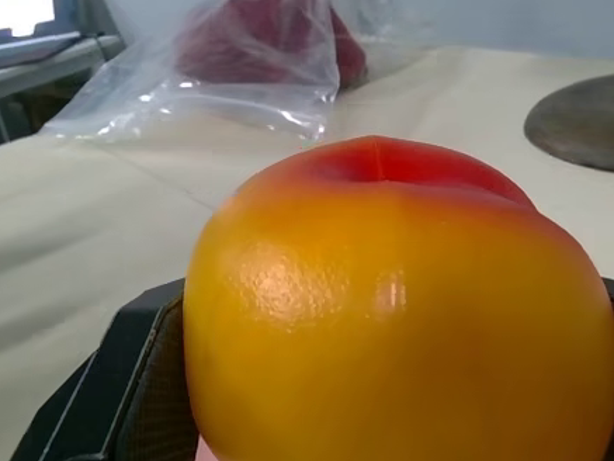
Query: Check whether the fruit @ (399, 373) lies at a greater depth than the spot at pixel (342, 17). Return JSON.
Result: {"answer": false}
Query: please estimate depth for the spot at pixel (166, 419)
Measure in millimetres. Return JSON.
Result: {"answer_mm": 71}
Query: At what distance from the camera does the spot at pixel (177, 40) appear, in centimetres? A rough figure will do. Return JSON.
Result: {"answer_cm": 49}
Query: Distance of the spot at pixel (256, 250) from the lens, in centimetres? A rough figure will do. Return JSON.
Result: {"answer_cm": 7}
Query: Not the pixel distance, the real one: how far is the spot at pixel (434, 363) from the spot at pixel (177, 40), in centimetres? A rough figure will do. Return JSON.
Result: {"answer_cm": 49}
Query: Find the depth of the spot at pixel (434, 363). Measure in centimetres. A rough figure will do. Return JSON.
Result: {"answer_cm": 6}
